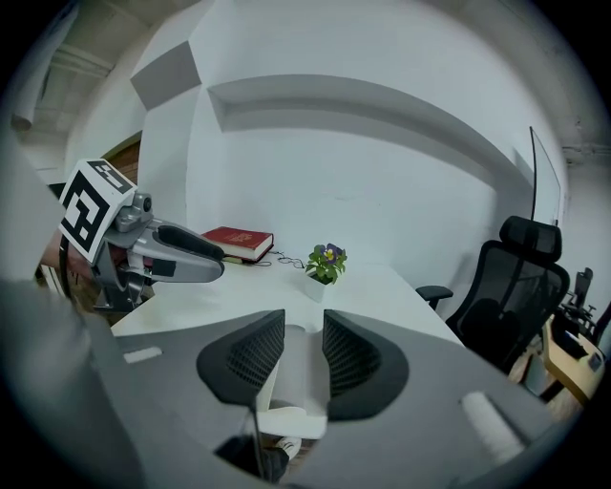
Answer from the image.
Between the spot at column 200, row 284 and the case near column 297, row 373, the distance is 0.35 m.
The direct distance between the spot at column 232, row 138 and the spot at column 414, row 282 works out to 1.14 m.
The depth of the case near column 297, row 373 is 0.18 m.
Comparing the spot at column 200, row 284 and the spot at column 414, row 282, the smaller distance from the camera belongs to the spot at column 200, row 284.
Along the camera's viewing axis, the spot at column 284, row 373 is 0.18 m out.
